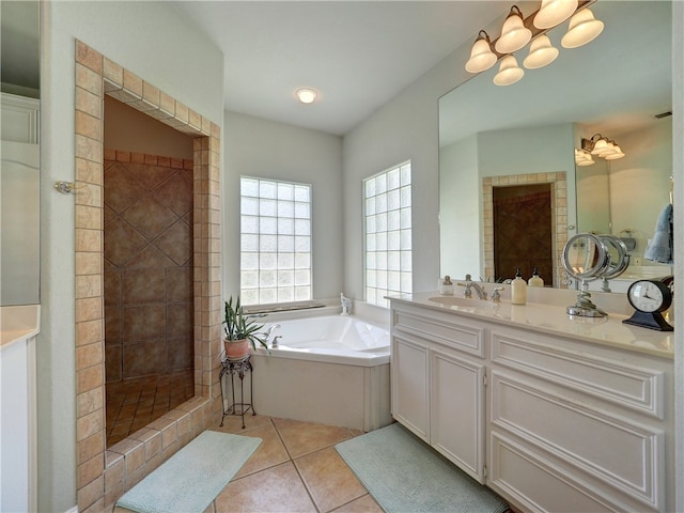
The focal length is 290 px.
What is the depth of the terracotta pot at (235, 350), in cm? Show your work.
Edge pixels: (224, 349), (249, 349)
Physical size ≈ 18.4 cm
Size in the image = 249 - 224 = 25 px
Distance = focal length · physical size / size in the image = 290 · 18.4 / 25 = 213.4 cm
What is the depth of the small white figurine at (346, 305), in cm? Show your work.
Edge pixels: (343, 292), (344, 315)
Physical size ≈ 26.8 cm
Size in the image = √((344 - 343)² + (315 - 292)²) = 23 px
Distance = focal length · physical size / size in the image = 290 · 26.8 / 23 = 337.9 cm
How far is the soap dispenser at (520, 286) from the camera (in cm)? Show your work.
Edge pixels: (518, 268), (518, 305)
Physical size ≈ 21.5 cm
Size in the image = 305 - 268 = 37 px
Distance = focal length · physical size / size in the image = 290 · 21.5 / 37 = 168.5 cm
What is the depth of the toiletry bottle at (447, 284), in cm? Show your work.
Edge pixels: (445, 275), (447, 295)
Physical size ≈ 14.9 cm
Size in the image = √((447 - 445)² + (295 - 275)²) = 20 px
Distance = focal length · physical size / size in the image = 290 · 14.9 / 20 = 216.1 cm
